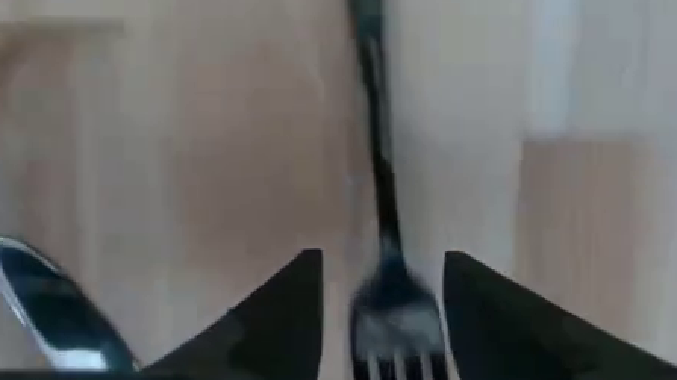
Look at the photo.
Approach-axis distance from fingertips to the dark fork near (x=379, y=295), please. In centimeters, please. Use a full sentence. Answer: The fingertips would draw level with the dark fork near (x=379, y=295) after a forward move of 1.4 cm.
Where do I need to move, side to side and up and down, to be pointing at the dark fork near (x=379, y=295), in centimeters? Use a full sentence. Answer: The alignment correction needed for the dark fork near (x=379, y=295) in the gripper's own frame is 0.0 cm to the left and 1.6 cm down.
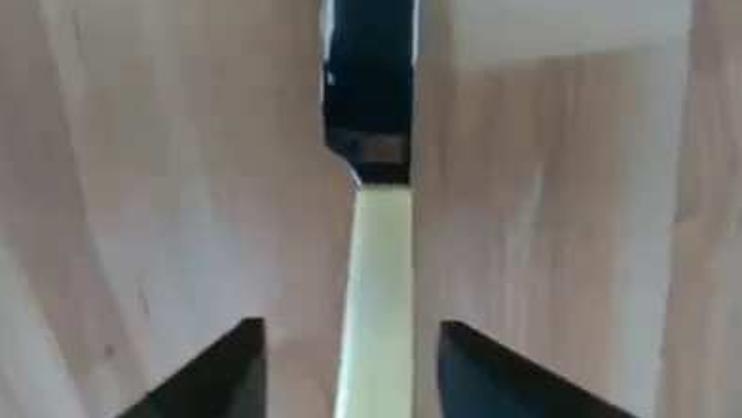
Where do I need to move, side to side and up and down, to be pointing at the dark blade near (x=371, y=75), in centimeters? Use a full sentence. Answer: The alignment correction needed for the dark blade near (x=371, y=75) in the gripper's own frame is 0.1 cm to the right and 4.6 cm up.
